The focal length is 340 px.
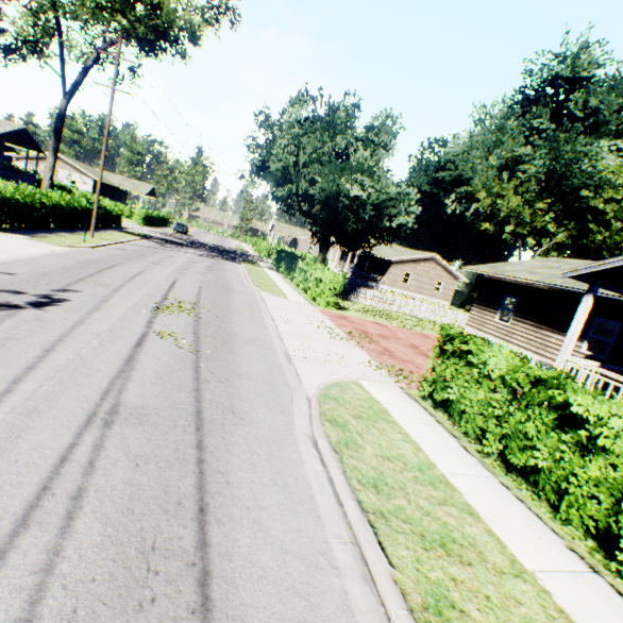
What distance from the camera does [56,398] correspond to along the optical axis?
4.99m

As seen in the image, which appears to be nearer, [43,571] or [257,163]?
[43,571]

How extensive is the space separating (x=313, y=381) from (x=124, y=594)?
5895 millimetres

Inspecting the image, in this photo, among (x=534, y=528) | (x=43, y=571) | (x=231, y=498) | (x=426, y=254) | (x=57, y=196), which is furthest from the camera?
(x=426, y=254)

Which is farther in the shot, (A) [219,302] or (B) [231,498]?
(A) [219,302]

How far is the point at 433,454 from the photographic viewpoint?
6.34 meters

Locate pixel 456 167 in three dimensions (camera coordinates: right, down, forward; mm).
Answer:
(21011, -20926, 50115)

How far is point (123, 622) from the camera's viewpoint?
2578 millimetres

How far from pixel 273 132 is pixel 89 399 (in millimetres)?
23719

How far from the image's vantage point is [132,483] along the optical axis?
3879mm

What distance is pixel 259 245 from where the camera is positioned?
5485 centimetres

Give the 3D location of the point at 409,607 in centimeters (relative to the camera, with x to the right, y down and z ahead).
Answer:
(94, 284, 326)

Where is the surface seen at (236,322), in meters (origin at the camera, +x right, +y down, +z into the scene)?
(-2.61, 0.39, 11.69)

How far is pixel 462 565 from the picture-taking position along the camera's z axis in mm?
3959

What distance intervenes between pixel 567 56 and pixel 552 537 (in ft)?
204

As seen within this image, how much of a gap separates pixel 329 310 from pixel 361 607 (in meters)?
16.6

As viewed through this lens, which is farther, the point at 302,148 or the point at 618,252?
the point at 618,252

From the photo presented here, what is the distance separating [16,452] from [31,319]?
4.72 m

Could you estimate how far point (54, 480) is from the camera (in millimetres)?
3625

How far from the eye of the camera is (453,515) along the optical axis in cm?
479

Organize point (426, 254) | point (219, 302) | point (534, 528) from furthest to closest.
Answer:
point (426, 254)
point (219, 302)
point (534, 528)

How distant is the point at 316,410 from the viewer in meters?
6.72

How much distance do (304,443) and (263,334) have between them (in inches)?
231
